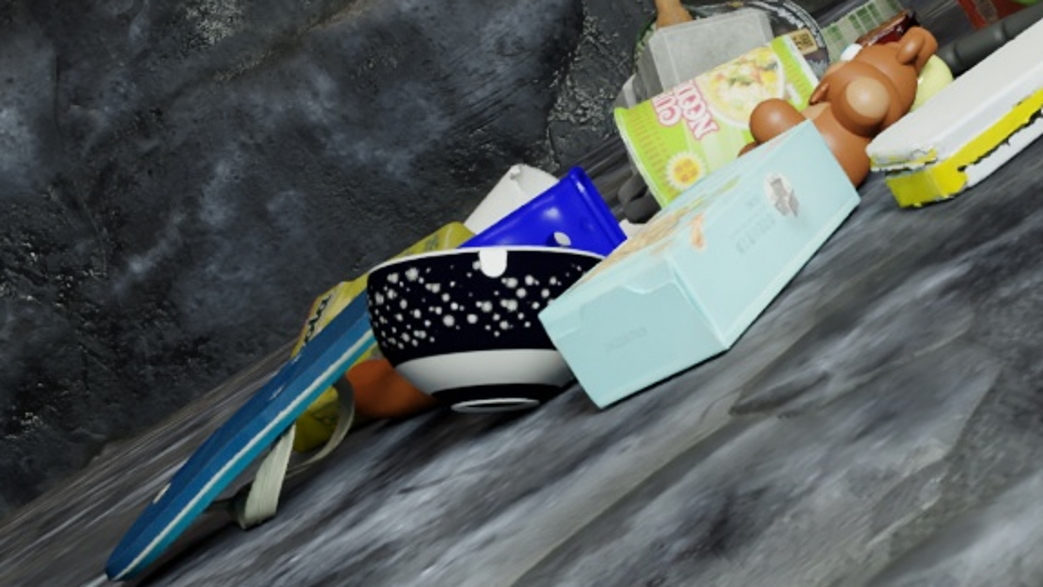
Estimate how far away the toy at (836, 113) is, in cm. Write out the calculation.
Opposite edges: (741, 154), (936, 41)
Actual span ≈ 11.8 cm
Apparent span = √((936 − 741)² + (154 − 41)²) = 225 px
Focal length ≈ 1670 px
Distance from the camera = focal length × actual span ÷ apparent span = 1670 × 11.8 ÷ 225 = 87.6 cm
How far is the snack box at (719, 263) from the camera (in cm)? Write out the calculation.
Opposite edges: (575, 380), (836, 162)
Actual span ≈ 15.4 cm
Apparent span = √((836 − 575)² + (380 − 162)²) = 340 px
Distance from the camera = focal length × actual span ÷ apparent span = 1670 × 15.4 ÷ 340 = 75.6 cm
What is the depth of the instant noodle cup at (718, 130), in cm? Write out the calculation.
Opposite edges: (631, 161), (818, 77)
Actual span ≈ 11.6 cm
Apparent span = √((818 − 631)² + (161 − 77)²) = 205 px
Distance from the camera = focal length × actual span ÷ apparent span = 1670 × 11.6 ÷ 205 = 94.5 cm
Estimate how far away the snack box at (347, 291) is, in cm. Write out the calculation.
Opposite edges: (462, 223), (299, 454)
Actual span ≈ 19.8 cm
Apparent span = √((462 − 299)² + (454 − 223)²) = 283 px
Distance from the camera = focal length × actual span ÷ apparent span = 1670 × 19.8 ÷ 283 = 116.8 cm
